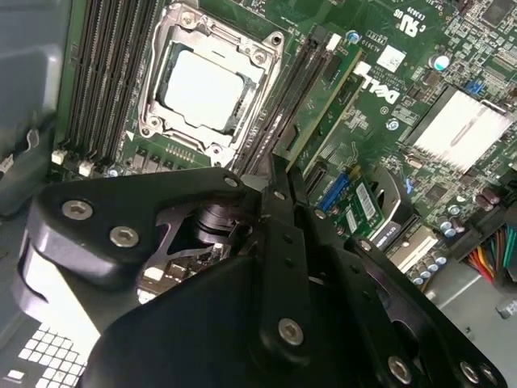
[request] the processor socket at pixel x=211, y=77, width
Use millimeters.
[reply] That'd be about 76 millimeters.
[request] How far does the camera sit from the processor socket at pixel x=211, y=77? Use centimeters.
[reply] Approximately 19.9 centimeters.
